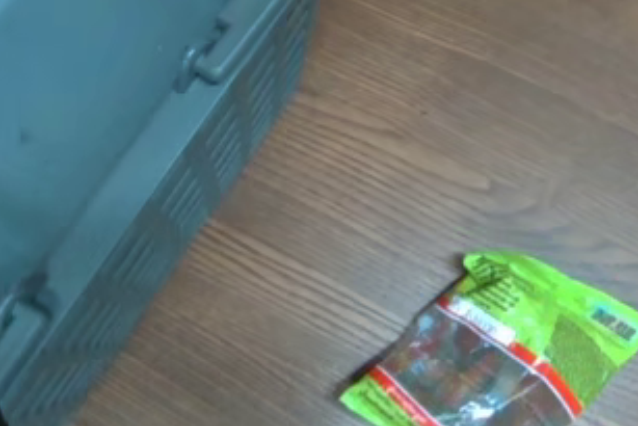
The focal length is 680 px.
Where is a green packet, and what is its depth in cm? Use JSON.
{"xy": [508, 356], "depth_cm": 44.3}
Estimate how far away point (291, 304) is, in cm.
48.4
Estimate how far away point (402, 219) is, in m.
0.502
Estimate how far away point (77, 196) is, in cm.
48.1
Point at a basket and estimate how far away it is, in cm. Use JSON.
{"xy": [5, 3], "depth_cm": 50.8}
